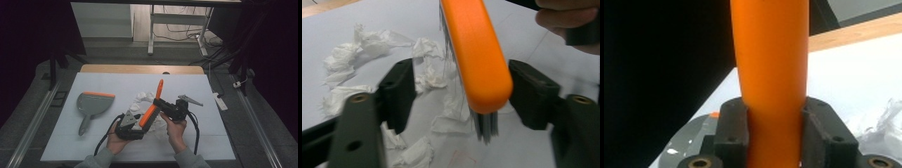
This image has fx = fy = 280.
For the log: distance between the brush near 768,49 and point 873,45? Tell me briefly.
Roughly 0.351 m.
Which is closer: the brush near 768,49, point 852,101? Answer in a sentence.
The brush near 768,49 sits closer.
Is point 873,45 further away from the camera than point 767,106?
Yes.
